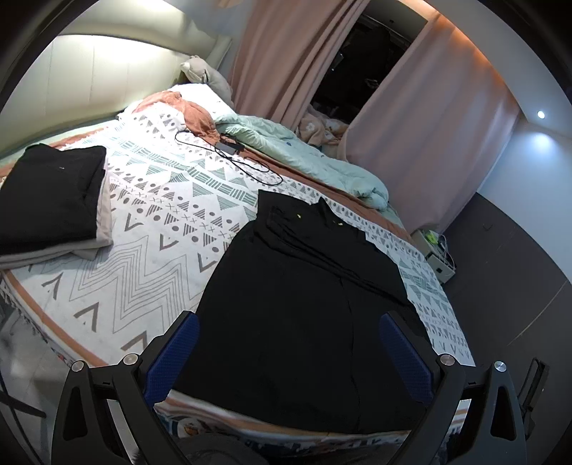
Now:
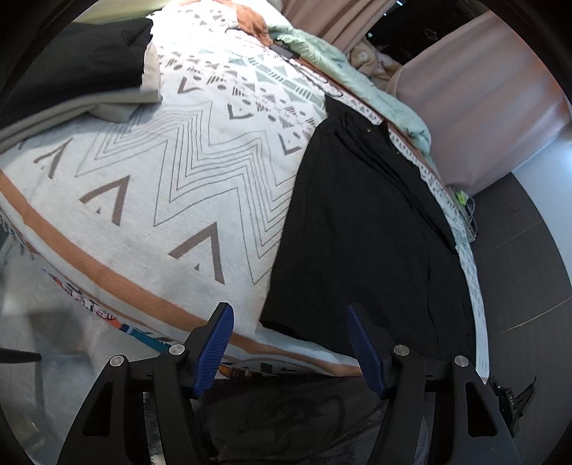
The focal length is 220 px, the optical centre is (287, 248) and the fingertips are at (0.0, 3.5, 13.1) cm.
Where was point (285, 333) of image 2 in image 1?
[199, 398]
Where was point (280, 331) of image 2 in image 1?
[194, 397]
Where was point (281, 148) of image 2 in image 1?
[197, 267]
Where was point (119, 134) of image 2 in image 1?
[90, 271]
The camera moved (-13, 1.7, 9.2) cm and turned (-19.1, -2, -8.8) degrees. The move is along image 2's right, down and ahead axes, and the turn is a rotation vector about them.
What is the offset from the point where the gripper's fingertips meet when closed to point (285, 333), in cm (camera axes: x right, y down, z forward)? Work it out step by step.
In image 1: (199, 398)
Lens distortion: too large to triangulate
Depth ≈ 14.5 cm
Right of the camera ≈ -0.1 cm
Down from the camera ≈ 5.9 cm
From the fingertips = (right, down, depth) - fingertips = (-0.1, 5.9, 14.5) - (0.0, 3.5, 13.1) = (-0.1, 2.4, 1.4) cm
Would the fingertips close on that exact spot? no
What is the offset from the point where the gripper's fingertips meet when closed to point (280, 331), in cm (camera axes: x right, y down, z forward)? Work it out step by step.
In image 1: (194, 397)
Lens distortion: too large to triangulate
Depth ≈ 14.4 cm
Right of the camera ≈ -0.5 cm
Down from the camera ≈ 5.7 cm
From the fingertips = (right, down, depth) - fingertips = (-0.5, 5.7, 14.4) - (0.0, 3.5, 13.1) = (-0.5, 2.2, 1.3) cm
Would the fingertips close on that exact spot? no
